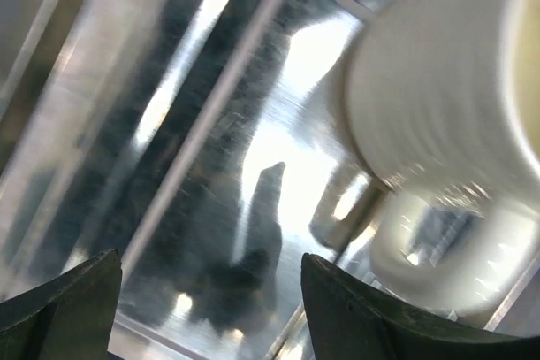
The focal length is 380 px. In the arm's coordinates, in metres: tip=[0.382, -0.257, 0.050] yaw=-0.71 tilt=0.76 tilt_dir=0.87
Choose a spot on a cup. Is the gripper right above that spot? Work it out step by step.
Cup: pixel (467, 80)
Going straight down, the gripper lands at: (211, 245)
Offset right in the picture ≈ 0.071 m
Offset up in the picture ≈ 0.060 m
Picture right, in the arm's axes = (cos(yaw), sin(yaw)) = (cos(-0.71), sin(-0.71)) = (0.758, -0.652)
Picture up, in the arm's axes = (-sin(yaw), cos(yaw)) = (0.652, 0.758)
Move = offset right · picture right + offset up · picture up = 0.071 · (0.758, -0.652) + 0.060 · (0.652, 0.758) = (0.093, -0.001) m
Target = tip + move = (0.382, -0.257) + (0.093, -0.001) = (0.475, -0.258) m
Length of the move = √(0.093² + (-0.001)²) = 0.093 m
Lined up (within 0.02 m)? 0.093 ≥ 0.02, so no
